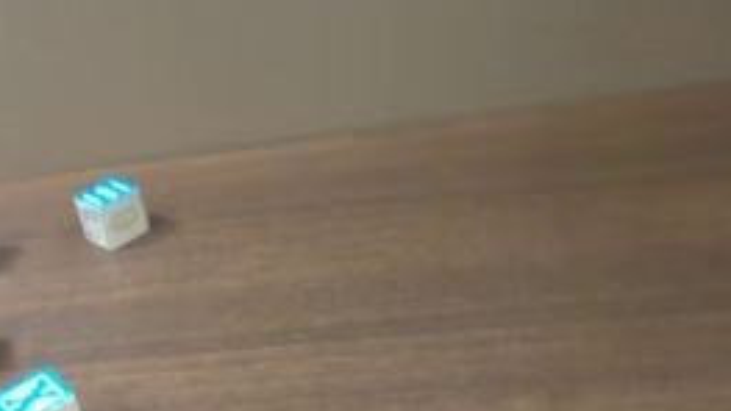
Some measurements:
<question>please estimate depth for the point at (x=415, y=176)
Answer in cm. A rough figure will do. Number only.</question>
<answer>56</answer>
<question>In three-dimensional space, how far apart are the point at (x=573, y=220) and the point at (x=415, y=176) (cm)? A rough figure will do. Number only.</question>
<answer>11</answer>
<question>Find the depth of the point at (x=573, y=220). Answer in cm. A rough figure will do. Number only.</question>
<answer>49</answer>
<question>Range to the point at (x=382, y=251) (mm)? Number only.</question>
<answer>490</answer>
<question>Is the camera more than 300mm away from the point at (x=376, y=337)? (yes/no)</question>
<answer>yes</answer>
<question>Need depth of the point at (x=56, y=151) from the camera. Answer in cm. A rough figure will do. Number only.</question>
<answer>64</answer>
